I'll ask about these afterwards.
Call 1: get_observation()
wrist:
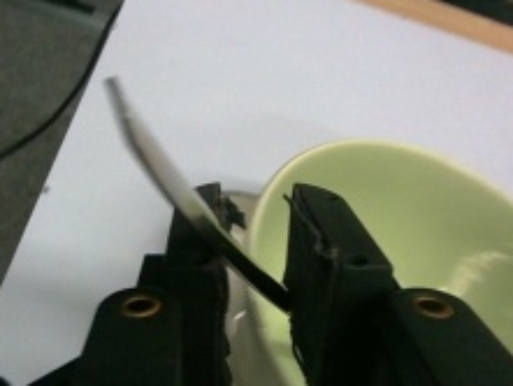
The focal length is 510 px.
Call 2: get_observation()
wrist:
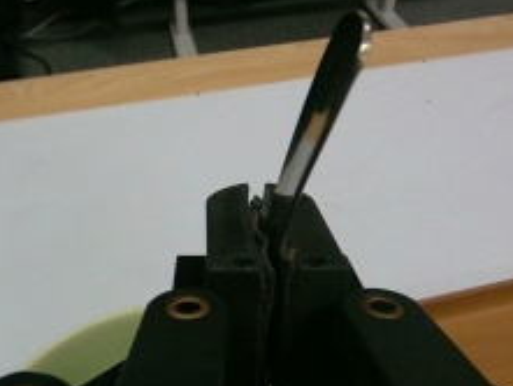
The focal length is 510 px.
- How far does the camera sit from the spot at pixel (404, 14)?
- 188.0cm.
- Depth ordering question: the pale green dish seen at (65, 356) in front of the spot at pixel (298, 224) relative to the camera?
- No.
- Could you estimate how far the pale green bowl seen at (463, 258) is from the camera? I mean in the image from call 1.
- 19.8cm.
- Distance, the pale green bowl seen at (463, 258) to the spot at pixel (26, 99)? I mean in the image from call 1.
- 103.8cm.
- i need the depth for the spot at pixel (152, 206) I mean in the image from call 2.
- 31.1cm.
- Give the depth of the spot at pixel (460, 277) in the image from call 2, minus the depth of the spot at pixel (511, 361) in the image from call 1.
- 21.8cm.
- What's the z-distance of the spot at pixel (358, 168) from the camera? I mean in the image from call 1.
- 18.3cm.
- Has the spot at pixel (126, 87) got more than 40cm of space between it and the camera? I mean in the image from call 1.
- No.
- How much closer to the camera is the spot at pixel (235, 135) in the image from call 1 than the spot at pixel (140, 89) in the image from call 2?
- 17.6cm.
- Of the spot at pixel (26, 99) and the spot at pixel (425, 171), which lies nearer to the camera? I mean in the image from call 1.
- The spot at pixel (425, 171).
